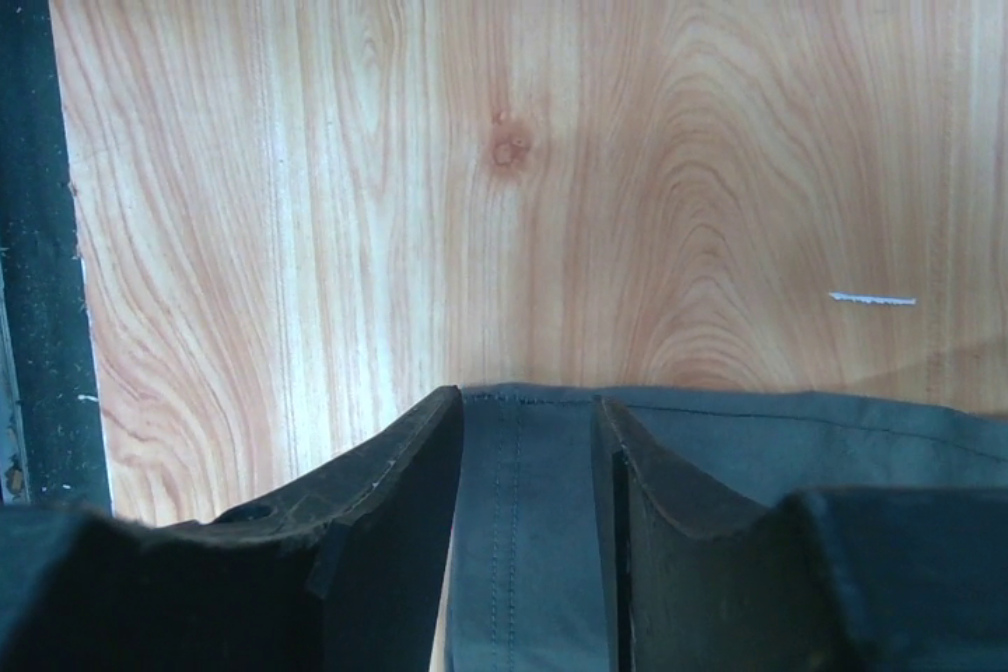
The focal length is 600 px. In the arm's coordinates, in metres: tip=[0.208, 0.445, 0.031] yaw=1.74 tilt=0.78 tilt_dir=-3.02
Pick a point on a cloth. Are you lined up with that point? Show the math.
Cloth: pixel (774, 444)
Spot straight below the gripper: (524, 394)
Error right in the picture ~ 0.068 m
Error up in the picture ~ -0.015 m
Picture right, in the arm's axes = (cos(yaw), sin(yaw)) = (cos(1.74), sin(1.74)) = (-0.168, 0.986)
Picture up, in the arm's axes = (-sin(yaw), cos(yaw)) = (-0.986, -0.168)
Move = error right * picture right + error up * picture up = 0.068 * (-0.168, 0.986) + (-0.015) * (-0.986, -0.168) = (0.003, 0.070) m
Goal = tip + move = (0.208, 0.445) + (0.003, 0.070) = (0.211, 0.515) m
Distance to move = sqrt(0.003**2 + 0.070**2) = 0.070 m
Lined up (within 0.02 m)? 0.070 >= 0.02, so no
